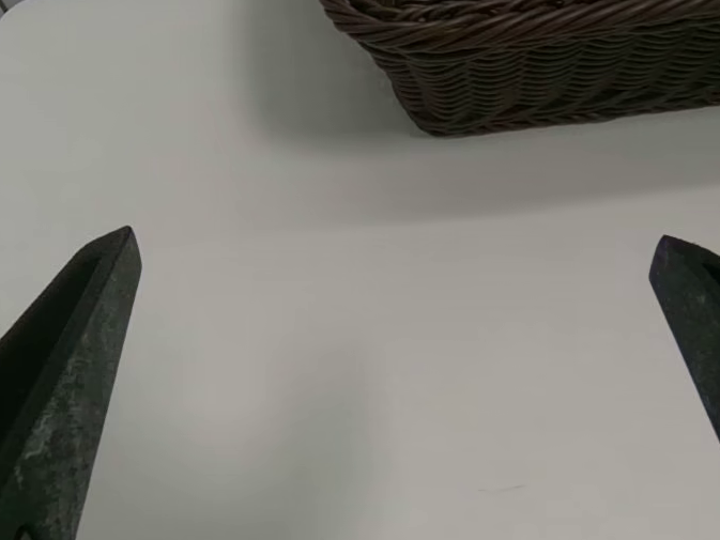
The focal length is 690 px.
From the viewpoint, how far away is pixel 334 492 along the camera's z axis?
0.867ft

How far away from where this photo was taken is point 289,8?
41.2 cm

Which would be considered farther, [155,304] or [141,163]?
[141,163]

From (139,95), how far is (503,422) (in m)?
0.268

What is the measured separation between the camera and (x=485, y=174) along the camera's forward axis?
1.095 feet

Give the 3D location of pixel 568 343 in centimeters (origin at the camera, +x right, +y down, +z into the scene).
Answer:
(8.5, 3.0, 28.6)

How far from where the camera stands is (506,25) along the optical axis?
24.1cm

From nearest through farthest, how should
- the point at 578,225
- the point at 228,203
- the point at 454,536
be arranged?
the point at 454,536 < the point at 578,225 < the point at 228,203

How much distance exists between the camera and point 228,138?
0.364 meters

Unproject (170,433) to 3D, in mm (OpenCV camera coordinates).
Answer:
(-79, 68, 283)

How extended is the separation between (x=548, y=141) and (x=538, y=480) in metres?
0.164

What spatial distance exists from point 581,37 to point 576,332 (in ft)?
0.380

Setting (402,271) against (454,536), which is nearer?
(454,536)

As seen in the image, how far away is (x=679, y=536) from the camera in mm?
245

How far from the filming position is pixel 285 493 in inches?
10.48

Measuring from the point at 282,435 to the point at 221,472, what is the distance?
1.10 inches

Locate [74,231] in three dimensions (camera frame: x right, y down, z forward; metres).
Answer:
(-0.144, -0.019, 0.342)

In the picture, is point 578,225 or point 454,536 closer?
point 454,536

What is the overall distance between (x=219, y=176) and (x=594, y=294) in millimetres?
188

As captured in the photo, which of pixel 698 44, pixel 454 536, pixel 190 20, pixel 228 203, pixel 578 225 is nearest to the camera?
pixel 454 536

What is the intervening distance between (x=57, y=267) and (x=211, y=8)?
19.1cm

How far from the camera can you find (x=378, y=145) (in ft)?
1.146

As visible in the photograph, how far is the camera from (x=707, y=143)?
13.00 inches
